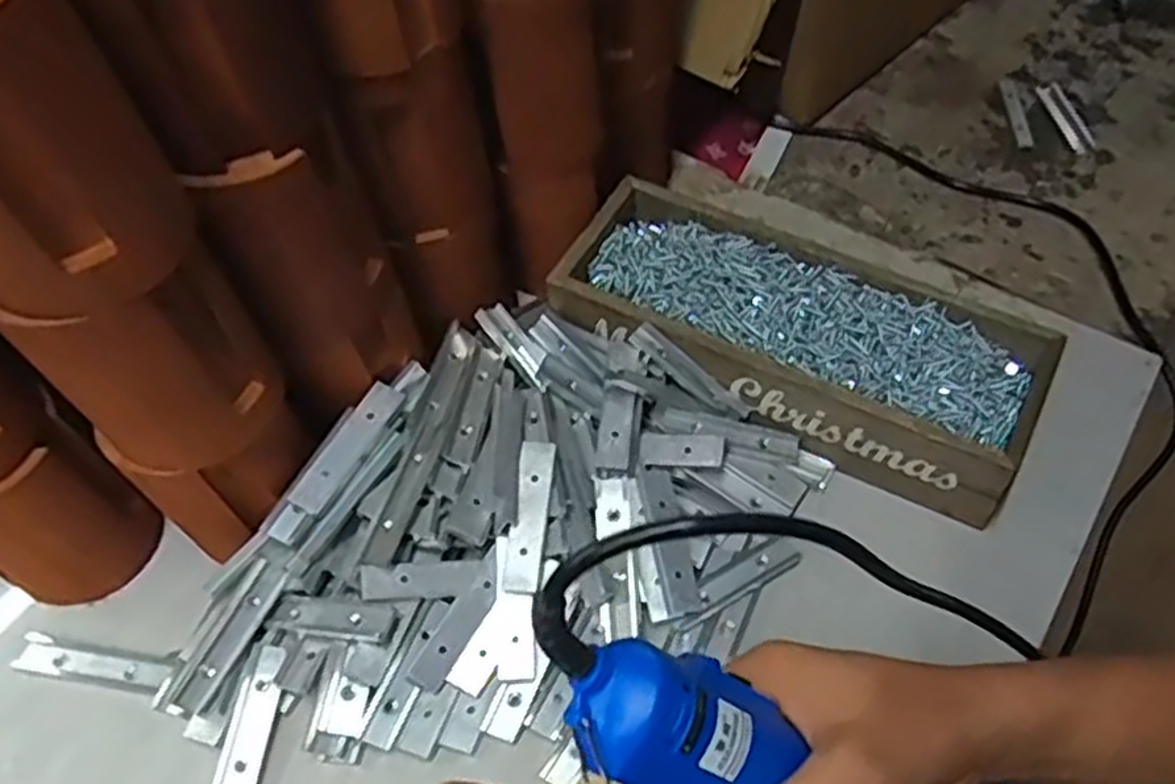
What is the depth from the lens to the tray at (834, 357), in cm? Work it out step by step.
Opposite edges: (568, 249), (1030, 435)
True span parallel to the image plane ≈ 29.3 cm
Apparent span = √((1030 - 568)² + (435 - 249)²) = 498 px
Focal length ≈ 890 px
Distance = focal length · true span / apparent span = 890 · 29.3 / 498 = 52.4 cm
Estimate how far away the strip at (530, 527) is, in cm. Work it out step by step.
Opposite edges: (537, 440), (517, 595)
True span parallel to the image plane ≈ 8.1 cm
Apparent span = √((537 - 517)² + (595 - 440)²) = 156 px
Distance = focal length · true span / apparent span = 890 · 8.1 / 156 = 46.2 cm
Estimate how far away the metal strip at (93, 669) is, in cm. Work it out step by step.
Opposite edges: (18, 653), (171, 679)
True span parallel to the image plane ≈ 8.0 cm
Apparent span = √((171 - 18)² + (679 - 653)²) = 155 px
Distance = focal length · true span / apparent span = 890 · 8.0 / 155 = 45.9 cm
